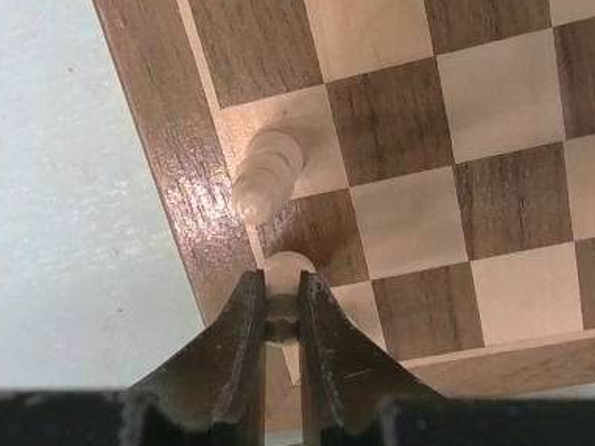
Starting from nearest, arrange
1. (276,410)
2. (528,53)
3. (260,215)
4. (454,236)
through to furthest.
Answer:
1. (260,215)
2. (528,53)
3. (454,236)
4. (276,410)

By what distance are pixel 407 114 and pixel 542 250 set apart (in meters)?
0.057

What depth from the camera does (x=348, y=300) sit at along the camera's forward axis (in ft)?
0.622

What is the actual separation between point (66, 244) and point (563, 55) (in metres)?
0.171

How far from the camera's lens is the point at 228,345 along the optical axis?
9.7 centimetres

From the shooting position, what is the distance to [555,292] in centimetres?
18.3

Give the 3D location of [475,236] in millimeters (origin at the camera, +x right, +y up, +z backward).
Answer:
(52, -4, -178)

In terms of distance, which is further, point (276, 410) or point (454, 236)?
point (276, 410)

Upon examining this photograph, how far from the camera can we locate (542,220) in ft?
0.572

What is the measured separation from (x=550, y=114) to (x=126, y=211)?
13.8 cm

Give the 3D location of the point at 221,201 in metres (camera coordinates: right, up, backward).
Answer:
(-0.022, 0.006, -0.180)

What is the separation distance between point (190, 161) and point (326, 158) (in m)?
0.039

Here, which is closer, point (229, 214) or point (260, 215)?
point (260, 215)

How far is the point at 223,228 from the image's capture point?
18.4cm

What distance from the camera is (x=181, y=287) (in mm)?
221

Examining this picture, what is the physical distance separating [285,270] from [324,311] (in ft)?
0.186

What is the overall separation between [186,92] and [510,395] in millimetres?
139

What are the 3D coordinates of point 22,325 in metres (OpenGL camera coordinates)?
(-0.106, -0.039, -0.233)

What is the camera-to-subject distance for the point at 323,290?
0.126 metres

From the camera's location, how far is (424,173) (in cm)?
17.2

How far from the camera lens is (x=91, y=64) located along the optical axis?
7.56 inches

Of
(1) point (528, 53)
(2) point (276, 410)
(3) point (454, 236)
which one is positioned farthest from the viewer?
(2) point (276, 410)

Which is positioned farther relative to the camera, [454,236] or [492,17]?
[454,236]
